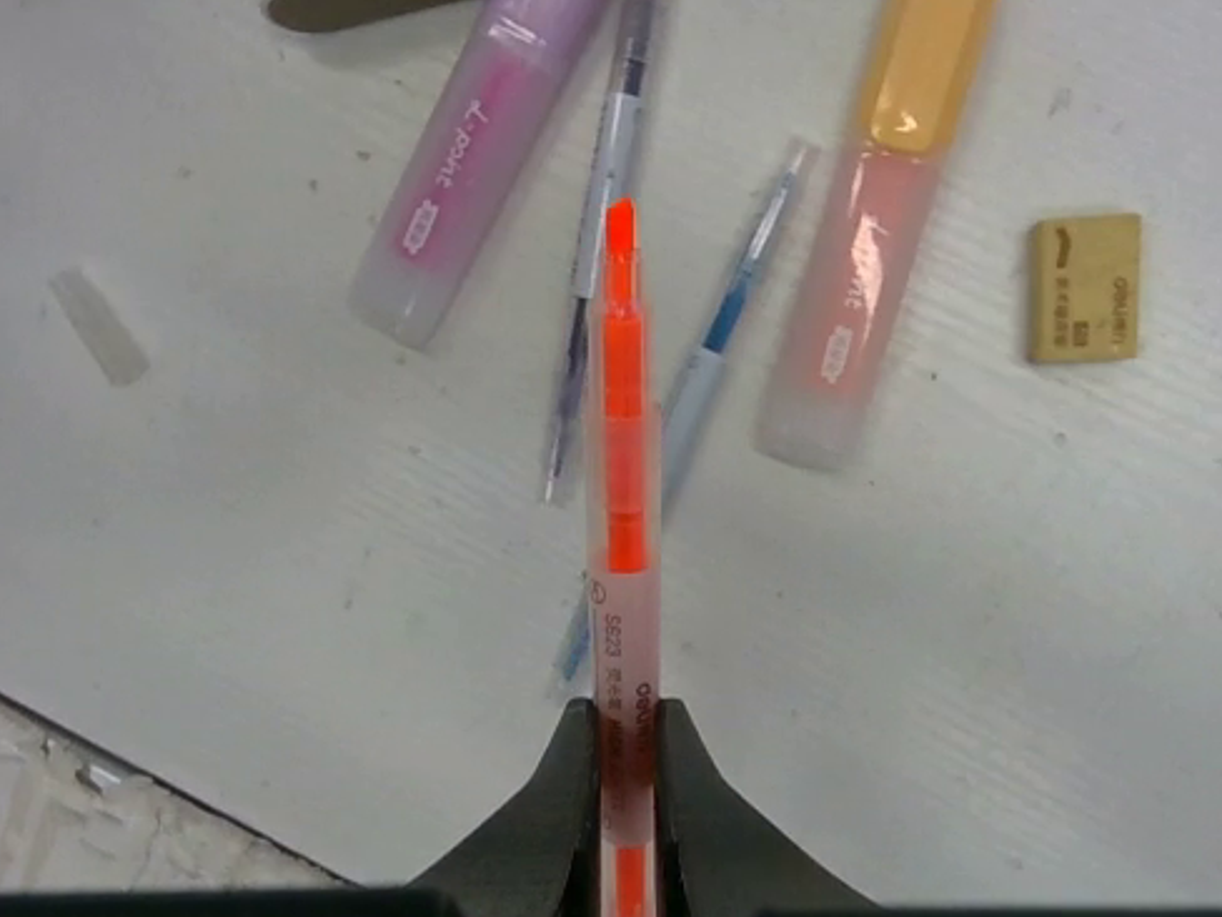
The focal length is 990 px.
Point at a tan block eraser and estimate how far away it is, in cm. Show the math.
Position in the image: (1085, 286)
Edge pixels: (1084, 216), (1084, 362)
Size in the image = 362 - 216 = 146 px
Actual size ≈ 3.2 cm
Depth = focal length * actual size / size in the image = 990 * 3.2 / 146 = 21.7 cm
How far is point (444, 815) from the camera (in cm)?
27.9
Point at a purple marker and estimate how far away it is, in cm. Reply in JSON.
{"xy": [477, 156], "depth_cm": 23.3}
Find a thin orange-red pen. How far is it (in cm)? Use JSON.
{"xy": [617, 469], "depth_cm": 12.3}
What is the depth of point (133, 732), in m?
0.289
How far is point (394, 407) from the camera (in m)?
0.261
